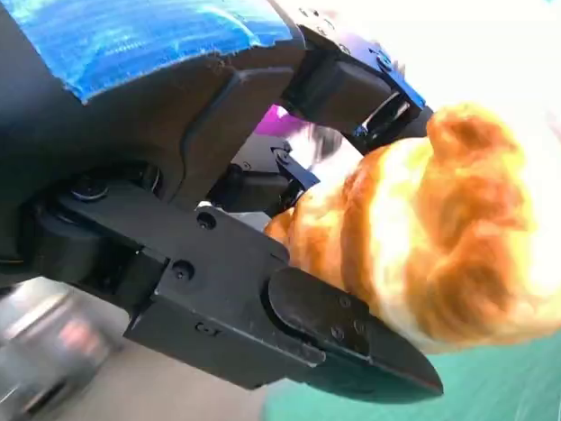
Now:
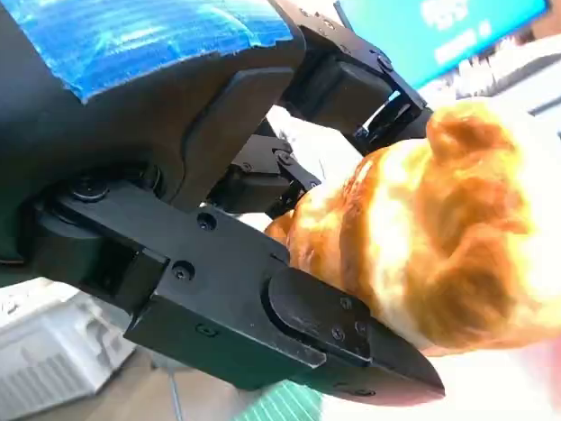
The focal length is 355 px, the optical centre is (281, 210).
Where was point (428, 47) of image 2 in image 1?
out of view
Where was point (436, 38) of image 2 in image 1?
out of view
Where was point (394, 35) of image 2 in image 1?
out of view
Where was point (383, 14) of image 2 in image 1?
out of view
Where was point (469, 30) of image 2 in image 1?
out of view
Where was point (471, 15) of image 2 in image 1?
out of view
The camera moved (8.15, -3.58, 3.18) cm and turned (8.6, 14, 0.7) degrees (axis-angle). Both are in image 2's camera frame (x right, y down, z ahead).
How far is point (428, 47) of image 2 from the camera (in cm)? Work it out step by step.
In image 1: out of view, so can't triangulate
Depth ~ 96.2 cm
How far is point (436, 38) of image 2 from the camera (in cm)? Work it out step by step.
In image 1: out of view, so can't triangulate
Depth ~ 95.7 cm
